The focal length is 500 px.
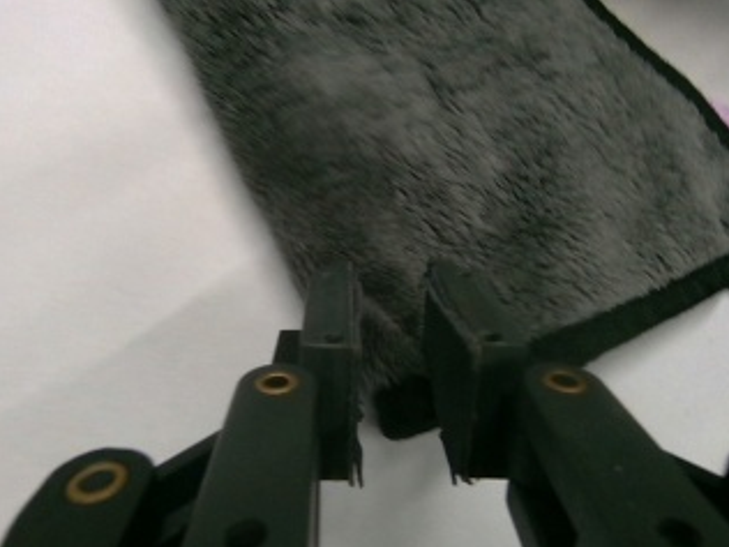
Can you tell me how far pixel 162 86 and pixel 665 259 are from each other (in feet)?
0.527

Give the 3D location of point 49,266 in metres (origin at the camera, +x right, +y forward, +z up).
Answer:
(-0.079, 0.120, 0.002)

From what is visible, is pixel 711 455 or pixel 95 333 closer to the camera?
pixel 95 333

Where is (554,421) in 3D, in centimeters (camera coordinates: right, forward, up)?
(2.4, 6.4, -1.9)

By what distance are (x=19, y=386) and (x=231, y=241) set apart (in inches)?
2.35

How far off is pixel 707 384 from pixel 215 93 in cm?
16.6

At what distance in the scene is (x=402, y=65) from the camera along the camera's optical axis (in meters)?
0.165

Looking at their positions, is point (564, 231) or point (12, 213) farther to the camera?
point (564, 231)

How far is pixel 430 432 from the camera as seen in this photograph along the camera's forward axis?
0.349 feet

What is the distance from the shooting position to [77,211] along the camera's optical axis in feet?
0.419

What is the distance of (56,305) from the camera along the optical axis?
0.382 feet

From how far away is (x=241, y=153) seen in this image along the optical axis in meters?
0.134

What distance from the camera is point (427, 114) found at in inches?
6.14

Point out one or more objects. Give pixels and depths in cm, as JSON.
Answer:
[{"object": "dark towel", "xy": [494, 171], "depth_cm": 15.1}]

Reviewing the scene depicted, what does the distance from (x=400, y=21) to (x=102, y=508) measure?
0.175 meters

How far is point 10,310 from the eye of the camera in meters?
0.114

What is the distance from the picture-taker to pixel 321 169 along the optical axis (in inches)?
5.33

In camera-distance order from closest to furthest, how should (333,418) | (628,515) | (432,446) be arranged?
(628,515)
(333,418)
(432,446)
